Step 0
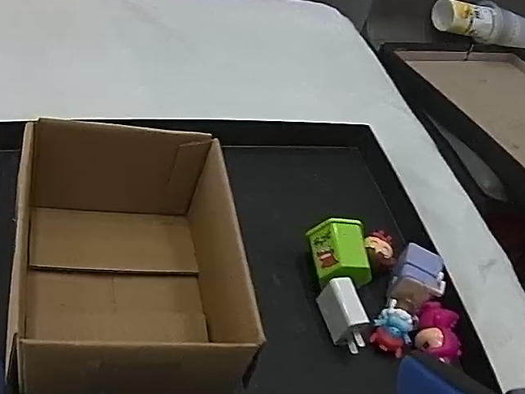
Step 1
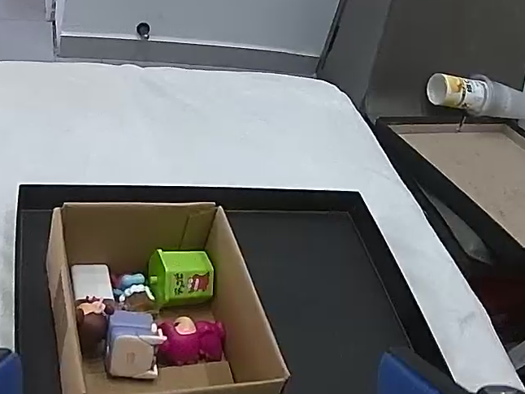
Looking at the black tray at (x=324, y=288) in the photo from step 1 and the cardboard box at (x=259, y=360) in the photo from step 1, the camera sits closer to the cardboard box.
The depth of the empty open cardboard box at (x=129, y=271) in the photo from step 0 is 482 mm.
